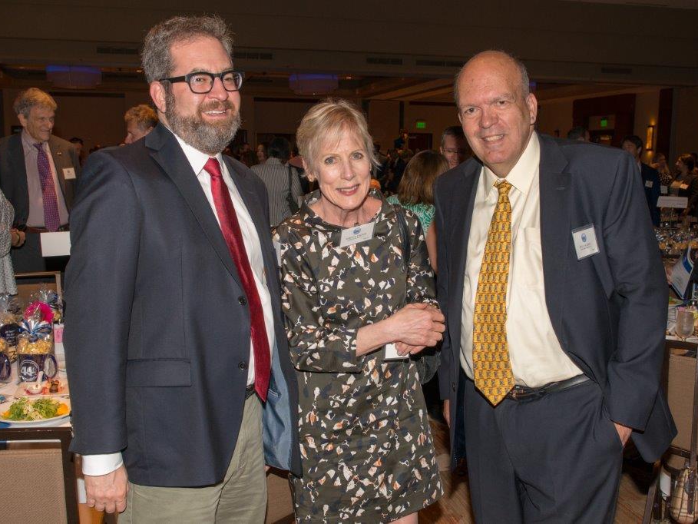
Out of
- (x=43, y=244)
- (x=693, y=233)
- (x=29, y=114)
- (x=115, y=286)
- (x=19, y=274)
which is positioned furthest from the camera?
(x=693, y=233)

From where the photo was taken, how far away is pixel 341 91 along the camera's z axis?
71.2 feet

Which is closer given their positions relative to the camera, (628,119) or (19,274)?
(19,274)

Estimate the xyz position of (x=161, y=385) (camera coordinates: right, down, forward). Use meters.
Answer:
(-0.46, 0.30, 1.56)

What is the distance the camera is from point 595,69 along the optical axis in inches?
558

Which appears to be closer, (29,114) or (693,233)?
(29,114)

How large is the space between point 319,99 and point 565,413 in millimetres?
21608

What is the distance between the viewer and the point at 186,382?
5.13ft

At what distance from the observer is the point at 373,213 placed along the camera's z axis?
213 centimetres

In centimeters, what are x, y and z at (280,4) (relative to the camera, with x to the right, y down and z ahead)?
(-132, -498, 1235)

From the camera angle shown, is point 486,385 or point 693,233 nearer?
point 486,385

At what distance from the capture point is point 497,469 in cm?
204

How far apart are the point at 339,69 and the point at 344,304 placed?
11814mm

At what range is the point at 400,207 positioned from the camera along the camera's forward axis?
2.18 m

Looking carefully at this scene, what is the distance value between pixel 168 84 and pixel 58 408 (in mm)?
1289

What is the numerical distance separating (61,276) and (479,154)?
11.0 feet

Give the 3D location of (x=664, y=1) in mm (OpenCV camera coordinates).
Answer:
(6485, -5356, 12935)

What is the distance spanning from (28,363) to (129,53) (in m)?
10.9

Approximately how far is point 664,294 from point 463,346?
64 cm

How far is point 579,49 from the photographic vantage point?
45.1 feet

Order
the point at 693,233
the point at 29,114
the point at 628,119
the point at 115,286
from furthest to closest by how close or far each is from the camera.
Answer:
the point at 628,119 > the point at 693,233 > the point at 29,114 > the point at 115,286

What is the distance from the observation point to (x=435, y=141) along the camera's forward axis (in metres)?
23.4

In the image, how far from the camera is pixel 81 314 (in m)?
1.47
